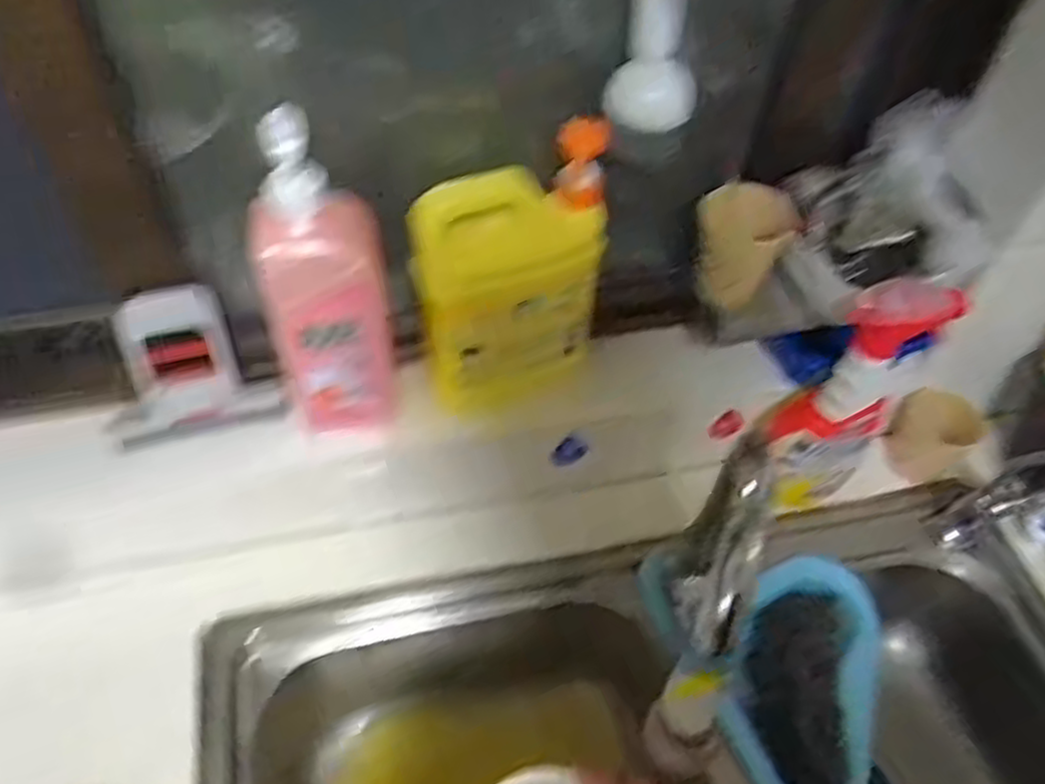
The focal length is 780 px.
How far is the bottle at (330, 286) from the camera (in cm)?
61.5
